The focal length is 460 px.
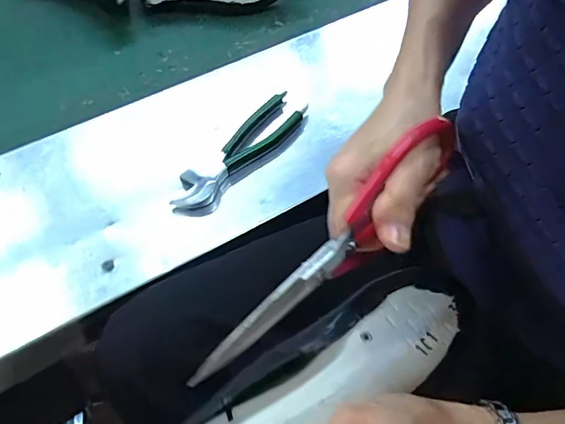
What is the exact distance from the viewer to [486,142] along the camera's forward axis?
254 mm

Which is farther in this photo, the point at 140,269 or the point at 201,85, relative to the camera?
the point at 201,85

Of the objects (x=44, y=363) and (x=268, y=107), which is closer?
(x=44, y=363)

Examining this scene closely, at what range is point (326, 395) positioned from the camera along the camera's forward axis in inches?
10.97

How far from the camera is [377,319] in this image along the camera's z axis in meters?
0.30

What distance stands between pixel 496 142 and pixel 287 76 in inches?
16.34

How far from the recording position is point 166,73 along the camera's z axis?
0.64 meters

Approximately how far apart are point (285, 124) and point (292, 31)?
0.732 feet

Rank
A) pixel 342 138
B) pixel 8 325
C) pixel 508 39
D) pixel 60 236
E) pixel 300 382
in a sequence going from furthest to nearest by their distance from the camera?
1. pixel 342 138
2. pixel 60 236
3. pixel 8 325
4. pixel 300 382
5. pixel 508 39

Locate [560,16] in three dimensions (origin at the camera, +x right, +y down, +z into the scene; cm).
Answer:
(12.7, -8.9, 20.3)

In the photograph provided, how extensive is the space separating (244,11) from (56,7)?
29.3 cm

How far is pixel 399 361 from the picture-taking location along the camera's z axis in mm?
289

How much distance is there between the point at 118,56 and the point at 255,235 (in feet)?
1.21

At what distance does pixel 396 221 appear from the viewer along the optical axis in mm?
249

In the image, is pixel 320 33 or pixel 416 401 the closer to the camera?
pixel 416 401

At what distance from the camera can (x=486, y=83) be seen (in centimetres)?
24.5

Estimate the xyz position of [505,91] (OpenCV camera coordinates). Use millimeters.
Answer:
(117, -63, 235)

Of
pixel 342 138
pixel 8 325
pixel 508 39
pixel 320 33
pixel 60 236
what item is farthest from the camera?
pixel 320 33

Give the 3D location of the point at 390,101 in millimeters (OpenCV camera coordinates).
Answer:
(71, -73, 298)

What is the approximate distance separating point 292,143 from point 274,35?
0.23 meters

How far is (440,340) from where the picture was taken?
0.30m

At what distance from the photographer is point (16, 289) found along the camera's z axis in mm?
455

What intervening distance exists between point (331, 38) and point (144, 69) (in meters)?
0.26
